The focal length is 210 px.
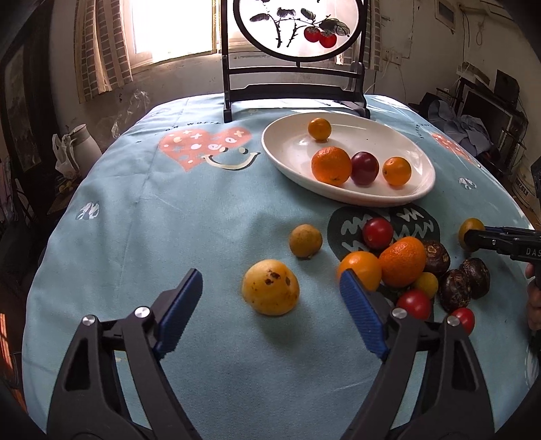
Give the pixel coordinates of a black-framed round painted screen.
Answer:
(294, 30)

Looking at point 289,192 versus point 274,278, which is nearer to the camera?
point 274,278

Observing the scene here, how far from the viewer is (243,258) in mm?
168

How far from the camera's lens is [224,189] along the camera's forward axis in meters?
0.229

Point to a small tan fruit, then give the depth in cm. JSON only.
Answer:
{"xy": [305, 241], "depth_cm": 16.3}

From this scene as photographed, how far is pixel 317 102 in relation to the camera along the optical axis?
51.3 cm

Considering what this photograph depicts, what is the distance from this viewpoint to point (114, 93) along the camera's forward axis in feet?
2.476

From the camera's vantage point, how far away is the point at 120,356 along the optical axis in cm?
9.9

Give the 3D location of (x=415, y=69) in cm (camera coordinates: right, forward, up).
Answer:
(98.3, 88.4, 98.6)

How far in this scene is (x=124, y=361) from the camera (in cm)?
9.7

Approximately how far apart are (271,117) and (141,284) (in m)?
0.360

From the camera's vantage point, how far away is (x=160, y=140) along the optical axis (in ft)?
0.998

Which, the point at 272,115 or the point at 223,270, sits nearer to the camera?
the point at 223,270

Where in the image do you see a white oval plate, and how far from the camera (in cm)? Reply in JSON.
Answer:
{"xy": [294, 158], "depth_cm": 27.7}

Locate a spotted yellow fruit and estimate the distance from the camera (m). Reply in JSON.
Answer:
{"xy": [270, 287], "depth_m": 0.122}

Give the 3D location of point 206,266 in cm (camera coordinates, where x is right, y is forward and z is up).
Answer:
(-5.3, 16.2, -4.2)

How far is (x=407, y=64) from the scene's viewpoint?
871 mm

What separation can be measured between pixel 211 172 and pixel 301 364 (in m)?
0.228

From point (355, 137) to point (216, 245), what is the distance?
305 millimetres

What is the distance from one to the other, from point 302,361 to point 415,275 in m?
0.105

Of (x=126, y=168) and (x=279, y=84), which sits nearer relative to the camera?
(x=126, y=168)
